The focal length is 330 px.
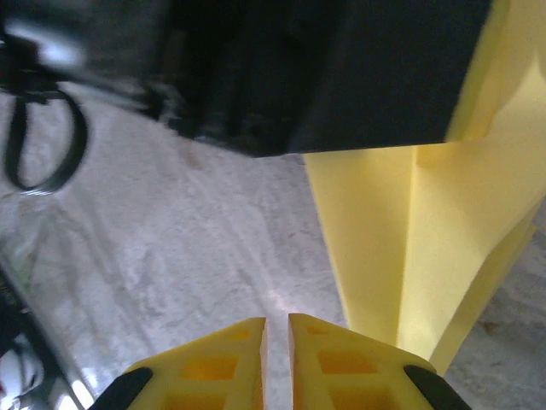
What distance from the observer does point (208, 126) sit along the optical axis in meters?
0.07

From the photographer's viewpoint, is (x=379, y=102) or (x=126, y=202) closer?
(x=379, y=102)

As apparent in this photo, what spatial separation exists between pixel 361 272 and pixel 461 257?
3.7cm

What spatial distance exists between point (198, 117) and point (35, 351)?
10.79 inches

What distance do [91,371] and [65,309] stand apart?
0.173ft

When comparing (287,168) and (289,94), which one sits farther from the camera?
(287,168)

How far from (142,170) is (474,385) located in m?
0.20

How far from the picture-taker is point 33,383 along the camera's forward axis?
0.808ft

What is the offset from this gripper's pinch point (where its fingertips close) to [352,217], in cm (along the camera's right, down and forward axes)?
(3.1, -3.1, 4.2)

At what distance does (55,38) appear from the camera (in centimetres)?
7.0

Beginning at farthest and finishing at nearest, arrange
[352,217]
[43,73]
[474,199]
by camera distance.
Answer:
[352,217], [474,199], [43,73]

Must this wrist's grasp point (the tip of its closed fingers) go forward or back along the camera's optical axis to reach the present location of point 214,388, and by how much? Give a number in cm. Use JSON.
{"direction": "back", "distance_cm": 3.5}

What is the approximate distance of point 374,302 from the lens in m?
0.13

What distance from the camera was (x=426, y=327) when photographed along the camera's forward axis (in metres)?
0.11

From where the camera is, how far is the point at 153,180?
203mm

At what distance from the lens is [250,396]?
57 millimetres

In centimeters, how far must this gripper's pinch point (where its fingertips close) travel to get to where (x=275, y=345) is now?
6.3

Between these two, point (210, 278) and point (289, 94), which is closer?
point (289, 94)

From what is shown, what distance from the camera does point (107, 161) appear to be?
0.23 m

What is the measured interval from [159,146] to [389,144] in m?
0.16

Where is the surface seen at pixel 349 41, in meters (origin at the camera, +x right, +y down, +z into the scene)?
(0.016, -0.034, 0.069)

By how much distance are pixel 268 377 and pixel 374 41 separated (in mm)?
141

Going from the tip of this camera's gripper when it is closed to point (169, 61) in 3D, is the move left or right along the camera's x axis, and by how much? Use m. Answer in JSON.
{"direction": "left", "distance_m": 0.018}

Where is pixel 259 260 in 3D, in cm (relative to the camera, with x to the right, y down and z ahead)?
(-0.7, 2.6, 15.8)

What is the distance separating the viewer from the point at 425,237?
0.12m

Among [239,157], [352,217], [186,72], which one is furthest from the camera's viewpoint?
[239,157]

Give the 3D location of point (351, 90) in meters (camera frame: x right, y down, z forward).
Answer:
(0.017, -0.025, 0.071)
